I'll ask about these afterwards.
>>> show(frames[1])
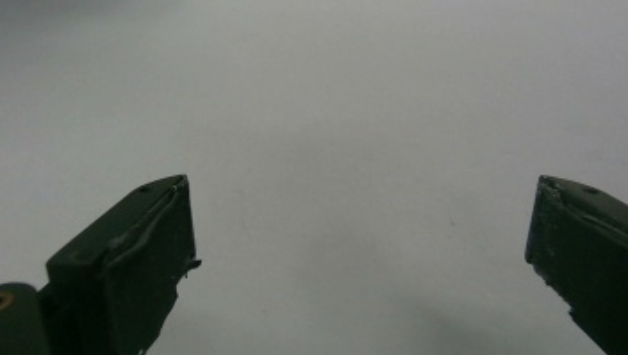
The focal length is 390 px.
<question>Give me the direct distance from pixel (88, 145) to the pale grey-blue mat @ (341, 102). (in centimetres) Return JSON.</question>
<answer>{"estimate_cm": 12.1}</answer>
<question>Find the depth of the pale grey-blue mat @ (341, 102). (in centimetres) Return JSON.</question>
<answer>{"estimate_cm": 19.1}</answer>
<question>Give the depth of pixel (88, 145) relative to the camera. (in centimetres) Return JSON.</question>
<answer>{"estimate_cm": 18.4}</answer>
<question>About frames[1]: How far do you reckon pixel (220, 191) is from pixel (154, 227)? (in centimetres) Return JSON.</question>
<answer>{"estimate_cm": 8.9}</answer>
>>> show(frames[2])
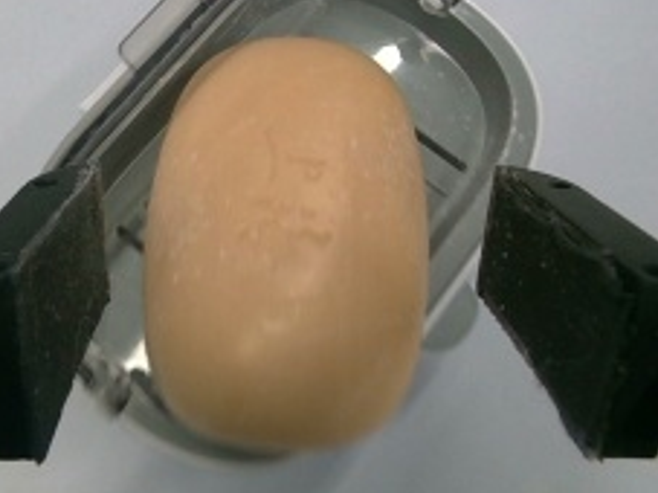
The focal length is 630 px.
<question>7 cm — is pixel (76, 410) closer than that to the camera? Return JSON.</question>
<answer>{"estimate": false}</answer>
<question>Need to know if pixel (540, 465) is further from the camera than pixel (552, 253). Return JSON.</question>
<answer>{"estimate": true}</answer>
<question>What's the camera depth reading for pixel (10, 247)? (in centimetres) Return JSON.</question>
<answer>{"estimate_cm": 7.0}</answer>
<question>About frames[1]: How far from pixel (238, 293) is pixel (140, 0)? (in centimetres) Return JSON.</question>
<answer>{"estimate_cm": 22.5}</answer>
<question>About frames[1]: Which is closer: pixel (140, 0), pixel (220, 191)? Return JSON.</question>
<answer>{"estimate": "pixel (220, 191)"}</answer>
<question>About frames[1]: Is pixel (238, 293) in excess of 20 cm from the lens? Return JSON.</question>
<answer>{"estimate": false}</answer>
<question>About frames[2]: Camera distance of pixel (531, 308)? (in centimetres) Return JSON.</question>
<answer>{"estimate_cm": 9.2}</answer>
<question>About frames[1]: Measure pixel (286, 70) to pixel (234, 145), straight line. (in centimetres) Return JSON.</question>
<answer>{"estimate_cm": 5.6}</answer>
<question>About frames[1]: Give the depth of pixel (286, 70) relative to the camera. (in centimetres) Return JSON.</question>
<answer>{"estimate_cm": 20.8}</answer>
